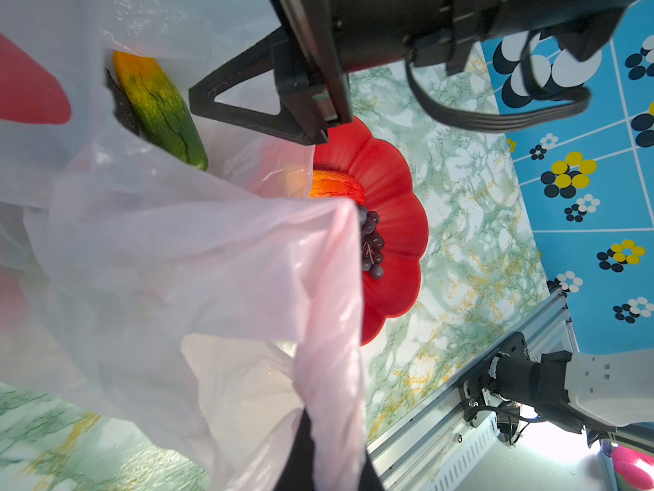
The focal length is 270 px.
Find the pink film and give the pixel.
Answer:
(192, 275)

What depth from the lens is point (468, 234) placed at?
0.521 metres

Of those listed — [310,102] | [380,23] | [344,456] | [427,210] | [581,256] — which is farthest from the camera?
[581,256]

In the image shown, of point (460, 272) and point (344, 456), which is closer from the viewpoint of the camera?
point (344, 456)

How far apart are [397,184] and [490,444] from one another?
437 mm

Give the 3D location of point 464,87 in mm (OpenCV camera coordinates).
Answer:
(293, -316, 576)

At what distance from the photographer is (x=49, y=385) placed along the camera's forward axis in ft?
0.704

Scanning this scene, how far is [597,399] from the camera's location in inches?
13.00

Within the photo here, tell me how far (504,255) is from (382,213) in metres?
0.343

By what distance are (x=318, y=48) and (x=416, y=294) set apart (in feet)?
1.033

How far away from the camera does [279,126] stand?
0.163 m

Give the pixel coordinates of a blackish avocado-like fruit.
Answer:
(124, 111)

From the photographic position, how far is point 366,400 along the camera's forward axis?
37.2 centimetres

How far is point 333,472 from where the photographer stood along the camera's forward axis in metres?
0.061

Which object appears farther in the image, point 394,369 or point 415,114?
point 415,114

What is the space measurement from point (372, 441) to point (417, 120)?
1.550ft

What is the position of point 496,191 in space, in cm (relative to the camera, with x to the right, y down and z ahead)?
(36.2, -11.0, 59.0)

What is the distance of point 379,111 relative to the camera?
17.23 inches

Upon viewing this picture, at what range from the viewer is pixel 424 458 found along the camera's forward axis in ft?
1.330
